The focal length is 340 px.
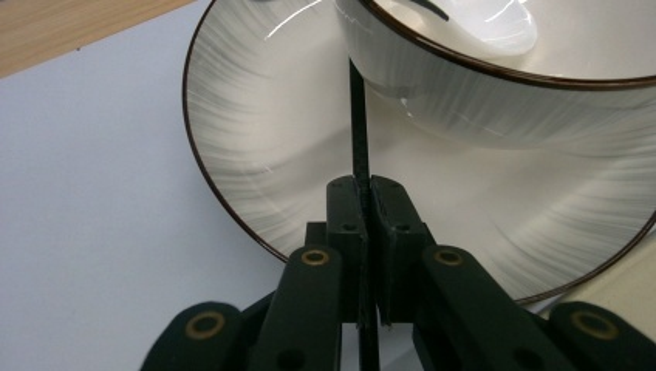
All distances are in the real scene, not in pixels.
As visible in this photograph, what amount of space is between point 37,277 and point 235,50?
4.74 inches

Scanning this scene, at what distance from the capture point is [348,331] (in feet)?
0.36

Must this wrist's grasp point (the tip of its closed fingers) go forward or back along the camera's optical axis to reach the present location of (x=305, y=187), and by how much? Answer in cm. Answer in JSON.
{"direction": "forward", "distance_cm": 1.8}

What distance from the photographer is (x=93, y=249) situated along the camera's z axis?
133 mm

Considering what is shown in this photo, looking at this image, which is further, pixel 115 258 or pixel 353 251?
pixel 115 258

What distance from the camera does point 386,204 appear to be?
0.08m

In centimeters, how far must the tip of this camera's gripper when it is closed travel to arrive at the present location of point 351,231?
3.9

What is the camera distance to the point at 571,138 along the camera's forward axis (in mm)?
95

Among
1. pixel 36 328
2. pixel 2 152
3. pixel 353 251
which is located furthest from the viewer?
pixel 2 152

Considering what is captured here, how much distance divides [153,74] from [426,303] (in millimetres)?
166

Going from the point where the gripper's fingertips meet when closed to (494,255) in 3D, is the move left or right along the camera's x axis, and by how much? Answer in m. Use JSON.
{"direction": "right", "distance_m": 0.047}

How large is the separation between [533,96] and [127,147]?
156mm

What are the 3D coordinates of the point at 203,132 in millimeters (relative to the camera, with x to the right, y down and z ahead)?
(-45, -19, 120)

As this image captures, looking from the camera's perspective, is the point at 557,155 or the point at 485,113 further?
the point at 557,155

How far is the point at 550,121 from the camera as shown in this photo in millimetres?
81

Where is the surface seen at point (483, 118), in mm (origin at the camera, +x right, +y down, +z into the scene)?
(40, -17, 86)

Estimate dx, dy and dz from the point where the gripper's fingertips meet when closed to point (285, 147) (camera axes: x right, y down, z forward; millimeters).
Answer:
(-27, -23, 25)

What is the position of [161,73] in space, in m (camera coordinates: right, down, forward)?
(-0.083, -0.056, 0.167)

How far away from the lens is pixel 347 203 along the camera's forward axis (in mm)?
86

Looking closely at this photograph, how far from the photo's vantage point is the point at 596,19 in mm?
123

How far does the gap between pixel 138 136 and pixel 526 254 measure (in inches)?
6.49

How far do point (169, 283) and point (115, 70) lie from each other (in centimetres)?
11.5

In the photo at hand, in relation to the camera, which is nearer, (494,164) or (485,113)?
(485,113)

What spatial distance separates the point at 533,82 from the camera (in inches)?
2.78

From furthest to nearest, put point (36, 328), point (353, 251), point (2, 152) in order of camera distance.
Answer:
1. point (2, 152)
2. point (36, 328)
3. point (353, 251)

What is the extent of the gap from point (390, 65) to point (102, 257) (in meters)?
0.13

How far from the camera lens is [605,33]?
12.0 cm
